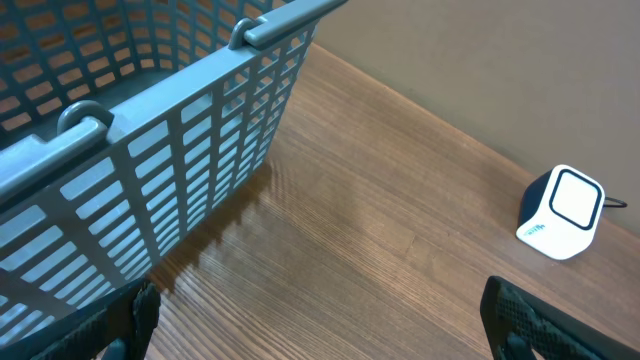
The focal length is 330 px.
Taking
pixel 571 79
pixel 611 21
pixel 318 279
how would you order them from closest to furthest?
pixel 318 279 → pixel 611 21 → pixel 571 79

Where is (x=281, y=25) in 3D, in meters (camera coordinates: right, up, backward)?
(-0.023, 0.092, -0.192)

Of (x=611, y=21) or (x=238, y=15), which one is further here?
(x=611, y=21)

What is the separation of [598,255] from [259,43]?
2.170ft

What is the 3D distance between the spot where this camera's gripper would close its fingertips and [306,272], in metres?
0.319

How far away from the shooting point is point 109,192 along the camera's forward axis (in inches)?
7.09

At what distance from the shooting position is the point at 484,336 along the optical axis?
1.366ft

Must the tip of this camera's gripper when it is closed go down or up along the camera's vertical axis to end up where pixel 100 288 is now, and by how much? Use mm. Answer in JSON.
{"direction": "down", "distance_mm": 51}

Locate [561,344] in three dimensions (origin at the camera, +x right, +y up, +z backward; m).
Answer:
(0.048, -0.033, -0.064)

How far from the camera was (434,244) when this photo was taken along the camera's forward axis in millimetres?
476

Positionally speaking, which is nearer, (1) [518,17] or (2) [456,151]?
(1) [518,17]

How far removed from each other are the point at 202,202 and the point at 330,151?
0.252 metres

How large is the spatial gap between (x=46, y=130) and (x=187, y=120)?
305mm

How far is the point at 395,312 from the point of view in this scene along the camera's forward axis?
0.404 meters

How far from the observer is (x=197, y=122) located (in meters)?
0.212

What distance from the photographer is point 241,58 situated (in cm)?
17.8

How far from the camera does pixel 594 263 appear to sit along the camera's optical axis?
536 mm

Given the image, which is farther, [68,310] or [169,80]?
[68,310]

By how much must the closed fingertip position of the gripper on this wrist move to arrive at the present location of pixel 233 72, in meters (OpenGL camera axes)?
(-0.046, 0.093, -0.081)

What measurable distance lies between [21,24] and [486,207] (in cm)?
65.0

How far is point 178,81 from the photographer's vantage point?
158 mm

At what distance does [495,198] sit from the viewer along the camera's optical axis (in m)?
0.562

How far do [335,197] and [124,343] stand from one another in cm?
40.2

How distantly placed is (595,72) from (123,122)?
0.634 meters

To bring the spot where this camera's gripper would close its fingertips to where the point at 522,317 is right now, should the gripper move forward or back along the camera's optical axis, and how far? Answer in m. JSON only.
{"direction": "back", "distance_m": 0.019}

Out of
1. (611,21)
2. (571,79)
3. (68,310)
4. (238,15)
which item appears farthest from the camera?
(571,79)

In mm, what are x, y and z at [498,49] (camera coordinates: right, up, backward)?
(297, 219, -537)
